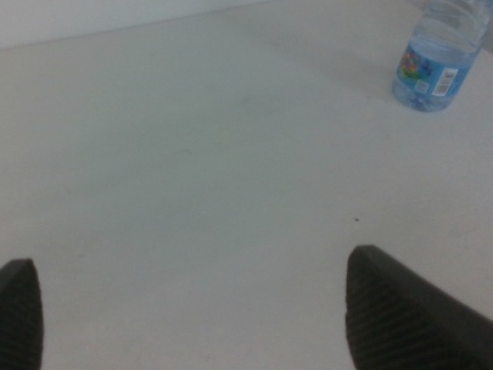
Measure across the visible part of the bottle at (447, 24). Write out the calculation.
Physical size ~ 6.0 cm
Edge pixels: (424, 13), (481, 42)
Size in the image = sqrt((481 - 424)**2 + (42 - 13)**2) = 64 px
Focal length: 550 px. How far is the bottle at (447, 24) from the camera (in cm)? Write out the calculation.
Distance from the camera = focal length * physical size / size in the image = 550 * 6.0 / 64 = 51.6 cm
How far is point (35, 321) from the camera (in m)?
0.111
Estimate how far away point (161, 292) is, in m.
0.394
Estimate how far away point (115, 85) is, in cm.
59.3
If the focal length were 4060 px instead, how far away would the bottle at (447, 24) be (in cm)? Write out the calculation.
Distance from the camera = focal length * physical size / size in the image = 4060 * 6.0 / 64 = 380.6 cm
